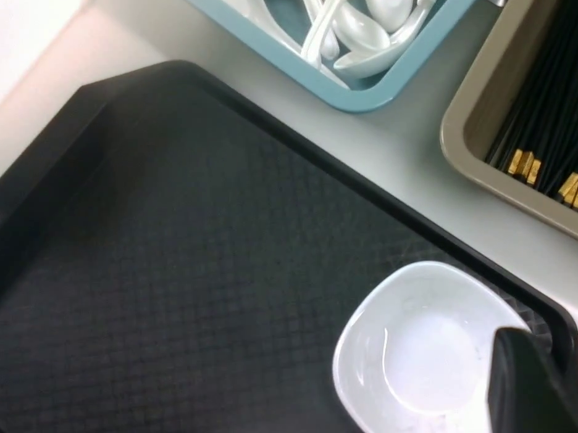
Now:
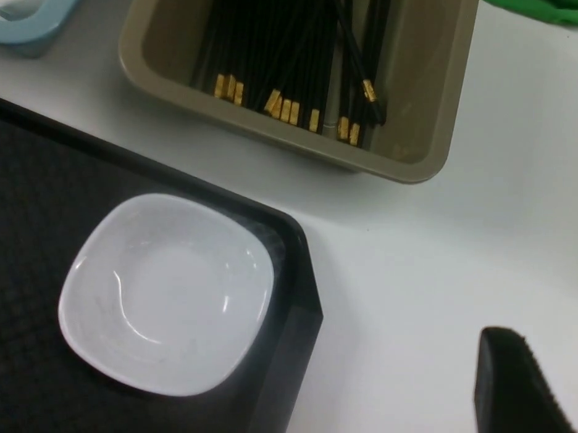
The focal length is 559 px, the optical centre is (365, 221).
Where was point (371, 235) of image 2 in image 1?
out of view
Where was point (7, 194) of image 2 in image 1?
[309, 232]
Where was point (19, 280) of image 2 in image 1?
[303, 313]
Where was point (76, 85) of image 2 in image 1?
[383, 140]
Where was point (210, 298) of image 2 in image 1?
[466, 378]
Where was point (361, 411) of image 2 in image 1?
out of view
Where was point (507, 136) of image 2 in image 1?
out of view
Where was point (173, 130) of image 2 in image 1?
[460, 196]
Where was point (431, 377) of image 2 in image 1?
out of view
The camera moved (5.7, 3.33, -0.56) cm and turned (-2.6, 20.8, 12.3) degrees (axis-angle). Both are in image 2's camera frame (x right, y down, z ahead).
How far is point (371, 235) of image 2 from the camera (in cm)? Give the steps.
Match in image 1: out of view, so can't triangulate
Estimated depth ~ 46.7 cm
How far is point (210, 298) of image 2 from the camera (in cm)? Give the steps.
Match in image 1: (466, 378)
Lens distortion: small
Corrected for the turn = (466, 378) rotated by (2.6, -20.8, -12.3) degrees = (290, 347)
Disparity in x = 290 - 210 = 80 px
Pixels from centre = 290 - 365 = -75 px
Depth = (focal length * move right - pixels from centre * move ahead) / disparity = (559 * 5.7 - (-75) * (-0.56)) / 80 = (3186.3 - 42) / 80 = 3144.3 / 80 = 39.3 cm
